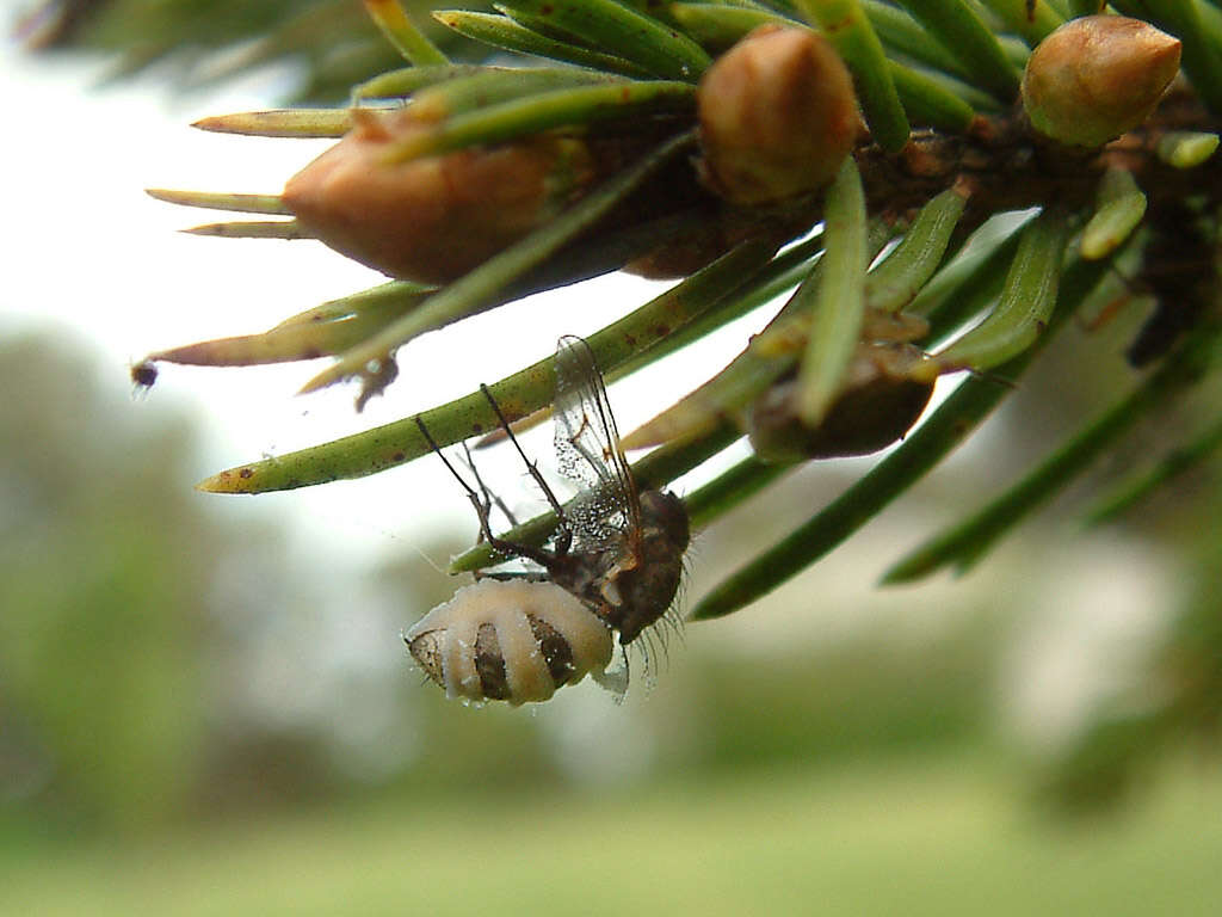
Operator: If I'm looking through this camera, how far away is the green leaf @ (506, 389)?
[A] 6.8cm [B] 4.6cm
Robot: B
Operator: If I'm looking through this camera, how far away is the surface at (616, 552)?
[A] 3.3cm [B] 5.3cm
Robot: B
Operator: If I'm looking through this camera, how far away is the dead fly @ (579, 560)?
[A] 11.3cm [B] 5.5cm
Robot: B
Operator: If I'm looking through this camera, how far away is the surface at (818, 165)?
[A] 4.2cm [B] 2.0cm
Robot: A
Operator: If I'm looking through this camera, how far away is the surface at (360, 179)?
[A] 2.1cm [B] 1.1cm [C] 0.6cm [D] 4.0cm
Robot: D
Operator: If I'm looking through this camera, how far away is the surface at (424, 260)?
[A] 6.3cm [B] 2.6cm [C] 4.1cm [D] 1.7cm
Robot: C
